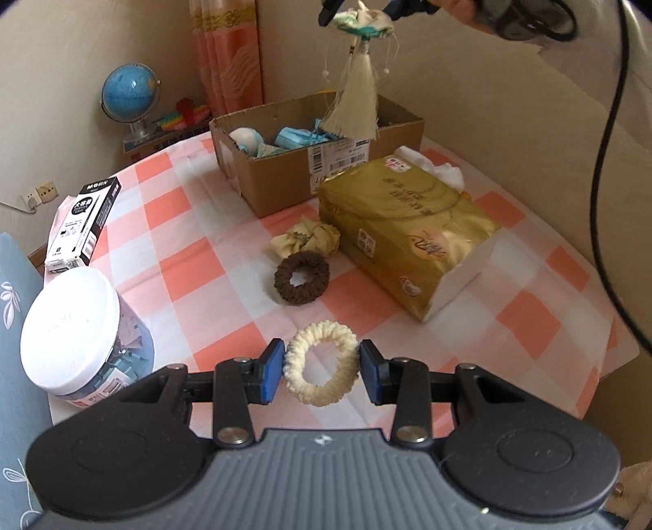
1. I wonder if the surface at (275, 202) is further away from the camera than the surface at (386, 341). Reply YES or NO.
YES.
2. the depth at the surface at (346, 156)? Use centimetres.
29.9
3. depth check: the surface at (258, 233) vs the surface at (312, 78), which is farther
surface at (312, 78)
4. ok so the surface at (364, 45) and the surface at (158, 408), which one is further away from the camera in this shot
surface at (364, 45)
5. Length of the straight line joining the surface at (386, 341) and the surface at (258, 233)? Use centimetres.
15.8
